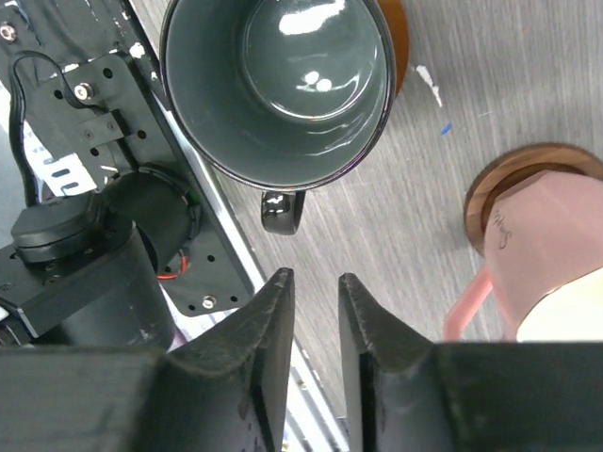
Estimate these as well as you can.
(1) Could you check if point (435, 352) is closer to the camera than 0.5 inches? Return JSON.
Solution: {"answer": false}
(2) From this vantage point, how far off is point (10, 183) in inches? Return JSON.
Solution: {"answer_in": 12.6}
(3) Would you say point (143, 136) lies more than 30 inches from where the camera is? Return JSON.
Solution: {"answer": false}
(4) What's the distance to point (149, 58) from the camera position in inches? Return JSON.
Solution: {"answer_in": 10.0}
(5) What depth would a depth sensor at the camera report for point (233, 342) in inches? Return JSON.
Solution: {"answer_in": 3.3}
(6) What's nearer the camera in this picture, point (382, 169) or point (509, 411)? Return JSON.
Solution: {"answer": "point (509, 411)"}
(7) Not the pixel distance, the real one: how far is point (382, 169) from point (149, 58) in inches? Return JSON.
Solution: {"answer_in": 6.3}
